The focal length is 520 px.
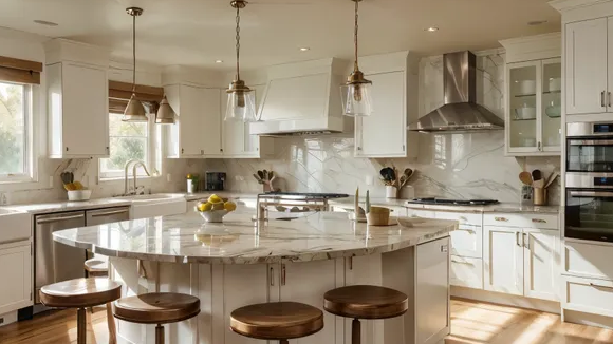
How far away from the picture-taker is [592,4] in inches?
161

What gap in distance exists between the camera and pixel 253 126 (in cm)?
648

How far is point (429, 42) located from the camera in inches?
210

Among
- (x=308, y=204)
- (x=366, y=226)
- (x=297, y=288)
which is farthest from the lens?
(x=308, y=204)

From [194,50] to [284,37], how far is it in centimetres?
110

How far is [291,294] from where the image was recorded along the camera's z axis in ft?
9.09

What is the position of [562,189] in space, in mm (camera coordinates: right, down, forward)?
(2046, 142, 4305)

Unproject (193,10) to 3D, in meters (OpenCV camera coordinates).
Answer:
(-0.90, -1.29, 4.17)

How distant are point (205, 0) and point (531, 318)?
375 cm

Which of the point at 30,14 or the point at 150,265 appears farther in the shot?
the point at 30,14

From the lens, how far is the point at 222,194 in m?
6.74

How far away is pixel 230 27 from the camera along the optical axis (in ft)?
15.4

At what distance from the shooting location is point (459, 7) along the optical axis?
422 cm

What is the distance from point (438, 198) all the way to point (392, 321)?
2727 millimetres

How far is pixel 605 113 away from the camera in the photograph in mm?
4089

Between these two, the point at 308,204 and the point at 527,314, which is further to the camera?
the point at 308,204

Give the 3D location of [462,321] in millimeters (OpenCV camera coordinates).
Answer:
(1303, 1256, 4429)

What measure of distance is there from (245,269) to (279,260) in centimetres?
36

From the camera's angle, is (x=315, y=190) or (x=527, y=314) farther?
(x=315, y=190)

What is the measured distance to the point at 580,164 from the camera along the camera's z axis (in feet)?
13.8

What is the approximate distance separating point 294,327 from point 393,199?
12.5ft

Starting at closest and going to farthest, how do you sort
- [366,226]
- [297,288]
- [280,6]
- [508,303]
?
1. [297,288]
2. [366,226]
3. [280,6]
4. [508,303]

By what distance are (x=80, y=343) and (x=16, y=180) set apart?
278 cm
